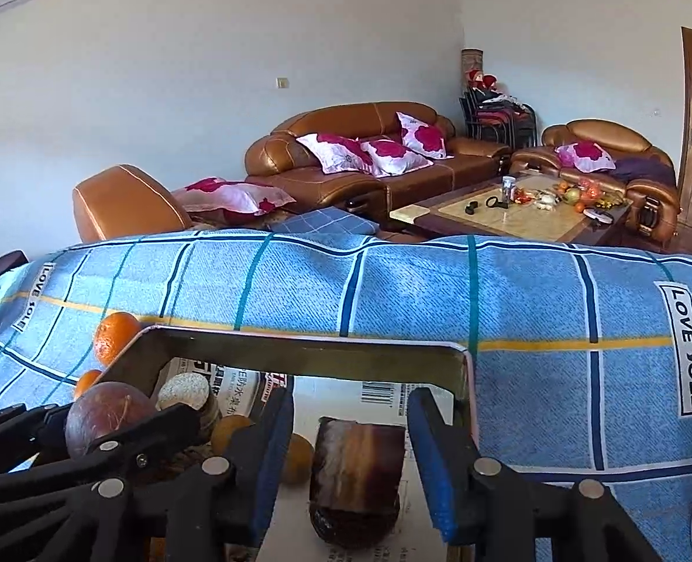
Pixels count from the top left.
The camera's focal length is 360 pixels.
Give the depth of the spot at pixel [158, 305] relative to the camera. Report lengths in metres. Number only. 0.273
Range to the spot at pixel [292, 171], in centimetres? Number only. 221.5
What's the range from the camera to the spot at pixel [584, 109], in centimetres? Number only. 285.9
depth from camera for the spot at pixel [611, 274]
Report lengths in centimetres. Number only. 19.1
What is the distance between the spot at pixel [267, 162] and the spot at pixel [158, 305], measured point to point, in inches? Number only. 85.9
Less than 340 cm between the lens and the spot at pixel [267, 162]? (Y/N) Y
